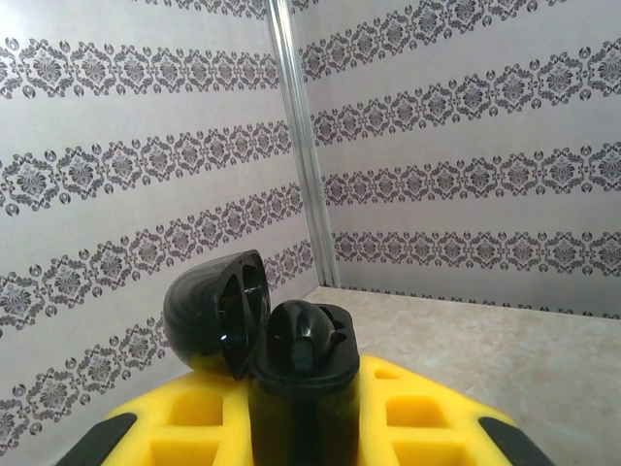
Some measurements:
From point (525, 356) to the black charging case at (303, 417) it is 534 mm.
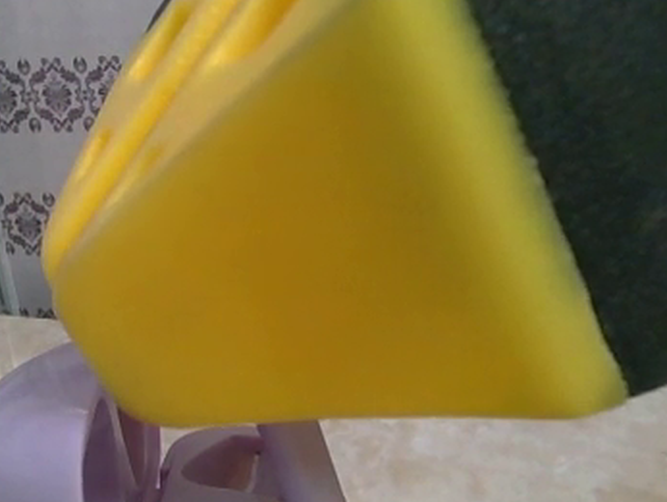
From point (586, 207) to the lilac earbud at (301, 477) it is 45 mm.
